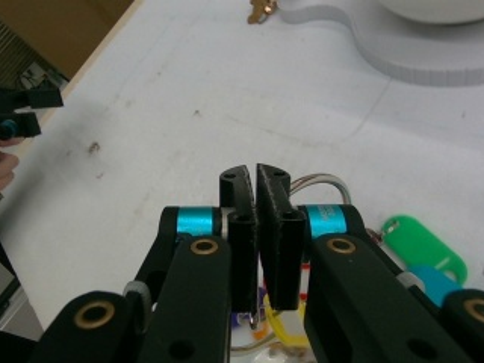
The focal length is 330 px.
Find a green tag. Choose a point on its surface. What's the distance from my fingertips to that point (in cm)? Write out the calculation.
Where the fingertips would meet: at (243, 200), depth ≈ 11.2 cm
Green tag: at (415, 244), depth ≈ 18.0 cm
Ahead = object depth - fingertip depth = 18.0 - 11.2 = 6.8 cm
Right of the fingertips ≈ 10.0 cm
Down from the fingertips ≈ 2.8 cm
Distance = √(ahead² + right² + down²) = √(6.8² + 10.0² + 2.8²) = 12.4 cm
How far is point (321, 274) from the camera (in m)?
0.067
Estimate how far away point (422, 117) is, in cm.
21.9
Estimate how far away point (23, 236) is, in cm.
40.4
